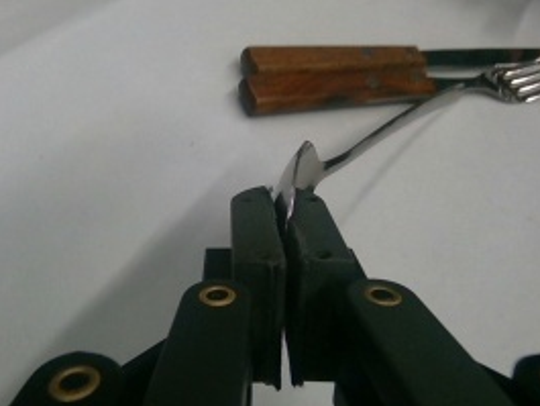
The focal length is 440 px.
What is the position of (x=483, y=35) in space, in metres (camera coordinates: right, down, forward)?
(0.131, -0.103, 0.281)

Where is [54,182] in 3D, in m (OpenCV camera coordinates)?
(-0.071, -0.007, 0.140)

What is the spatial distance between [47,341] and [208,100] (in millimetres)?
109

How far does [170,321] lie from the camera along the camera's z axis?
131 mm

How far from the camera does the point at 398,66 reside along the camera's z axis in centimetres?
21.5

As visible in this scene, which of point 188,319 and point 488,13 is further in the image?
point 488,13

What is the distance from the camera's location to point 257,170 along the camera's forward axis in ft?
0.560

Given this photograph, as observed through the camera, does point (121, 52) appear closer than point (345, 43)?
Yes

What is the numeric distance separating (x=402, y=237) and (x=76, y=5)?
0.168 m

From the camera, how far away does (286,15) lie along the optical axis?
228 mm

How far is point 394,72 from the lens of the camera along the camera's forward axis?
0.698ft

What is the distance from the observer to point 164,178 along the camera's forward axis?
0.509ft

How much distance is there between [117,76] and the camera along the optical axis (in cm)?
17.2

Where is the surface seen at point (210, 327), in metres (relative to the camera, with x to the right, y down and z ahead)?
(-0.009, 0.018, 0.064)

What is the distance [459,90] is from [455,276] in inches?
4.34

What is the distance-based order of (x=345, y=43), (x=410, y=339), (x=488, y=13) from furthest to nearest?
1. (x=488, y=13)
2. (x=345, y=43)
3. (x=410, y=339)

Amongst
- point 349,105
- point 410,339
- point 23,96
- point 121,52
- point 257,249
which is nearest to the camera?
point 410,339

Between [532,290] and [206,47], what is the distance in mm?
169

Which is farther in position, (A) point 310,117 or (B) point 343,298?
(A) point 310,117

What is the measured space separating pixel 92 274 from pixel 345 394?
86 millimetres

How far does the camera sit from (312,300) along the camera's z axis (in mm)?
80

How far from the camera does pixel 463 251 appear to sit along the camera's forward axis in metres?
0.183

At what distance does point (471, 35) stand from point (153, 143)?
21.6 cm
